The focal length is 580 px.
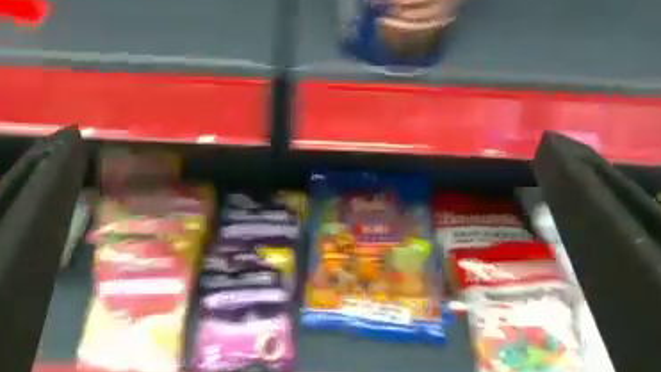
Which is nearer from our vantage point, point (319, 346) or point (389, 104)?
point (389, 104)

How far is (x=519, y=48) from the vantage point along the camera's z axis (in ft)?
1.193

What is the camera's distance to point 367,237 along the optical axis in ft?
2.355

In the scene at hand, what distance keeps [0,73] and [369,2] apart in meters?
0.215

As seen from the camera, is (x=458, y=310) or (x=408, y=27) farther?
(x=458, y=310)

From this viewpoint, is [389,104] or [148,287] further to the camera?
[148,287]

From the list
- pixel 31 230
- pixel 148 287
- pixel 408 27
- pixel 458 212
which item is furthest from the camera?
pixel 458 212

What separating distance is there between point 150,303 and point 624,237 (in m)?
0.613

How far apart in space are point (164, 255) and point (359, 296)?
22.9cm

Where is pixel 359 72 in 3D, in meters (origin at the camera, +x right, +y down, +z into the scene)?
(0.015, -0.064, 0.331)

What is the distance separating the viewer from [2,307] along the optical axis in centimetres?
8.2

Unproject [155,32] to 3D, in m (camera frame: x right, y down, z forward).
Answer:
(-0.108, -0.095, 0.350)

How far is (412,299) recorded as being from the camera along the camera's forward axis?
0.675 meters

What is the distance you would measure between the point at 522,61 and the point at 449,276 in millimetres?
400

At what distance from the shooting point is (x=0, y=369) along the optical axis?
3.18 inches

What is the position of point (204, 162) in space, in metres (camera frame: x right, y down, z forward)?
(-0.174, -0.030, 0.783)

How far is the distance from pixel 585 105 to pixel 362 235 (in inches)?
15.88

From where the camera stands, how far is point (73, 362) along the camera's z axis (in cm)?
61.3

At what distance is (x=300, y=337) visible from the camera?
2.150 feet

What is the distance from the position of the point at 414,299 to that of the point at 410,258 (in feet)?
0.179

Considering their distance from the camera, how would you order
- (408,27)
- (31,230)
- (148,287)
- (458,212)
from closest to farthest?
(31,230), (408,27), (148,287), (458,212)

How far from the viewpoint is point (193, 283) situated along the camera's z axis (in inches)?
26.70

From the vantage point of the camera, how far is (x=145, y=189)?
756mm
